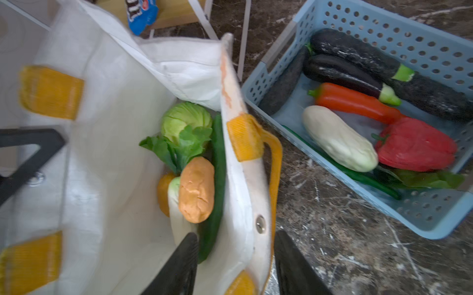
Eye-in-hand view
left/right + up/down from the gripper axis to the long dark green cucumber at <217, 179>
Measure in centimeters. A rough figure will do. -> left: 3 cm / down: 8 cm
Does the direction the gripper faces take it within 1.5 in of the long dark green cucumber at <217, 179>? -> no
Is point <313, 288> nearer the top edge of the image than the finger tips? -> no
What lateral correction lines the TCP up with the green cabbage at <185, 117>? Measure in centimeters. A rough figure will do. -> left: 8 cm
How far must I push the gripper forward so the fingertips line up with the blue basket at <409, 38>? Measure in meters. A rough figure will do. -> approx. 0.21 m
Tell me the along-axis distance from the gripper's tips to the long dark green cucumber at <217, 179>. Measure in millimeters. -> approx. 157 mm
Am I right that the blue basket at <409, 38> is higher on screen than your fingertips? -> yes
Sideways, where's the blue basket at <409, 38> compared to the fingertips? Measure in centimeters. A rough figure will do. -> right: 25 cm
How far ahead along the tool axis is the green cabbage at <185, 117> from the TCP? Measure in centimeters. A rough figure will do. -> approx. 21 cm
